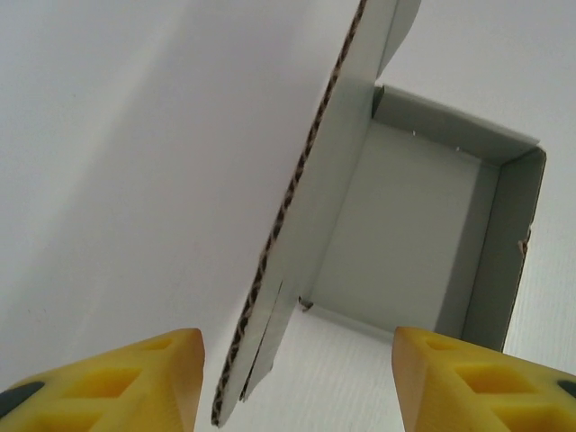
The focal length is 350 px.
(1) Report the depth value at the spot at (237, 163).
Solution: 25.7 cm.
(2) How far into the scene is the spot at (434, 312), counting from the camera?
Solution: 22.5 cm.
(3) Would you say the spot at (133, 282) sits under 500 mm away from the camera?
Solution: Yes.
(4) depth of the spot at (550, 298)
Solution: 23.0 cm.
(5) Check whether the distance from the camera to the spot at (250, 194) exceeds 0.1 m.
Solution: Yes.
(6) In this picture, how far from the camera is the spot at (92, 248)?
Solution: 23.1 cm.
